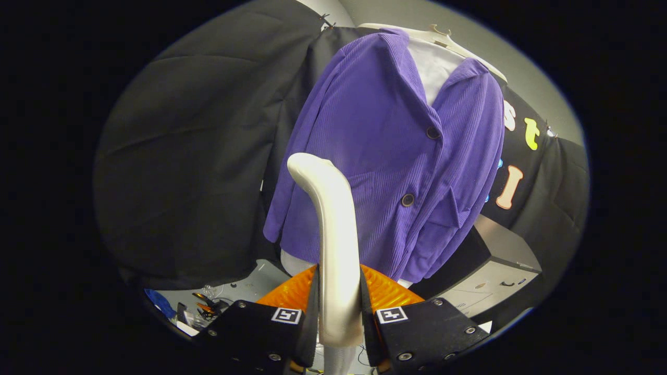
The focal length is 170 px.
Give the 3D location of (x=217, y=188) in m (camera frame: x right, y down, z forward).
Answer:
(-0.526, -0.027, 0.608)

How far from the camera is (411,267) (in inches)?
10.77

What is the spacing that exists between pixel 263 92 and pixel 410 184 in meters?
0.737

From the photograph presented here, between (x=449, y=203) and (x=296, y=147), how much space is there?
0.864 feet

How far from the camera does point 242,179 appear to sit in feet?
2.275

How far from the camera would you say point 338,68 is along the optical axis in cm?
21.3

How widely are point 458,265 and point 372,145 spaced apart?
0.396 metres

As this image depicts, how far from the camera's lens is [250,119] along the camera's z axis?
59.2 cm

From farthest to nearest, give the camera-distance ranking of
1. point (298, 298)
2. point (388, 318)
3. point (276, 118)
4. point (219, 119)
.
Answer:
point (276, 118)
point (219, 119)
point (298, 298)
point (388, 318)

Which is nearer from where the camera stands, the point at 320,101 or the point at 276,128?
the point at 320,101

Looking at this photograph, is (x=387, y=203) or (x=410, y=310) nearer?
(x=410, y=310)

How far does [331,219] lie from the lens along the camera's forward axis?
0.127 m

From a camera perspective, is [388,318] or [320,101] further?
[320,101]

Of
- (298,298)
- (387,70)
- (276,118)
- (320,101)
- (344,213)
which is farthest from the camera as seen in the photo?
(276,118)

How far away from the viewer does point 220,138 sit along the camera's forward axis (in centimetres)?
52.7

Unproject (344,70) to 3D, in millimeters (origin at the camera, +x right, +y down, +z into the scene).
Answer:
(10, -234, 208)

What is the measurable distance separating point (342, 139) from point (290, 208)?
0.157 m

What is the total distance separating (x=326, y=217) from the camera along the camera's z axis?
0.129 meters

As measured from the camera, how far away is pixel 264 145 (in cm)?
71.0

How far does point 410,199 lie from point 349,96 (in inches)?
7.78

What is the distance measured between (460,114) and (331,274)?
0.967 ft

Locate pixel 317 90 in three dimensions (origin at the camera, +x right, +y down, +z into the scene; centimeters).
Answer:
(-3.7, -20.9, 24.6)

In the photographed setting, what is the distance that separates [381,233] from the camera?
25.4 cm
